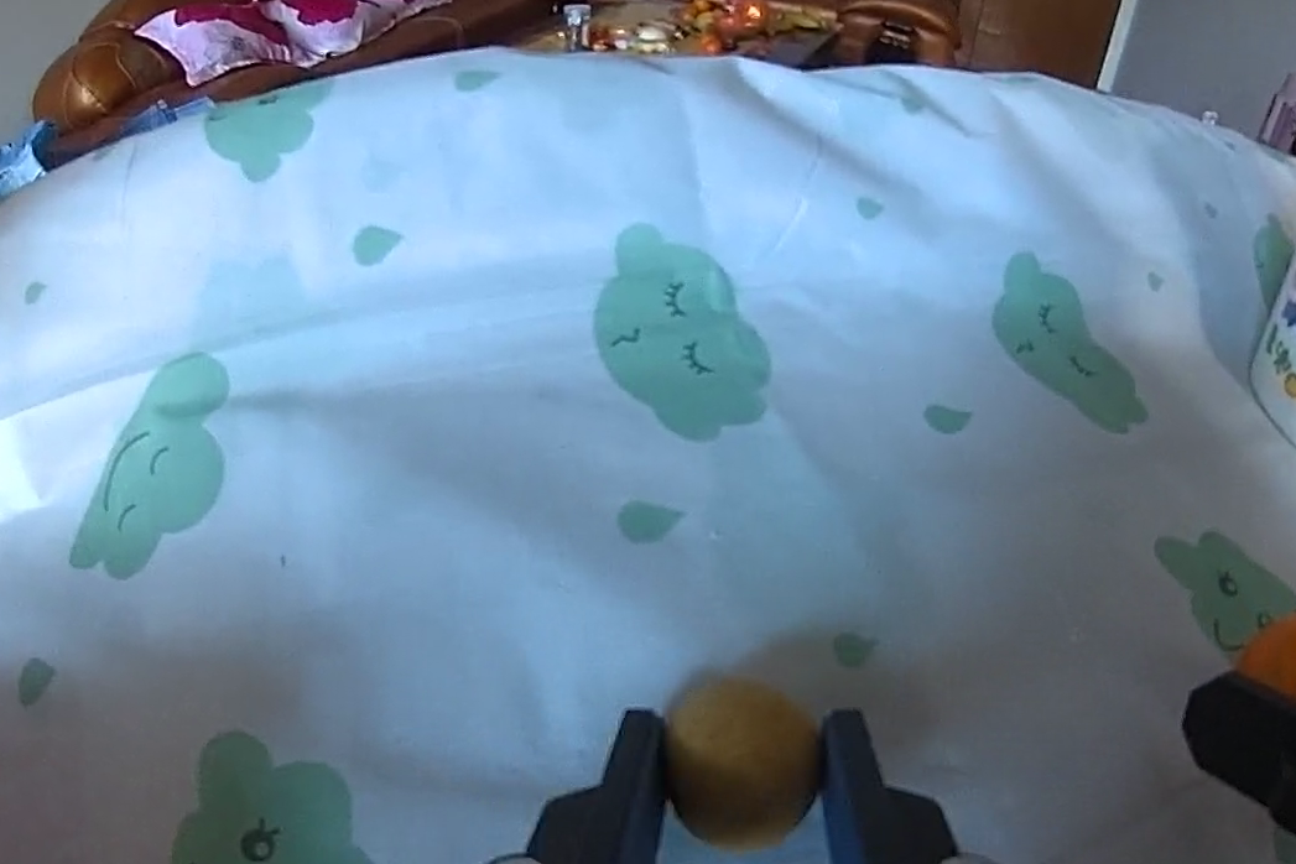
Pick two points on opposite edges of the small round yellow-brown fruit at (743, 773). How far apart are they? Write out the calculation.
Actual size ≈ 2.7 cm
Edge pixels: (740, 676), (746, 849)
Size in pixels = √((746 - 740)² + (849 - 676)²) = 173 px
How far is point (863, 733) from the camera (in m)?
0.11
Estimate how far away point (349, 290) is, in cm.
17.5
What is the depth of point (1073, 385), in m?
0.21
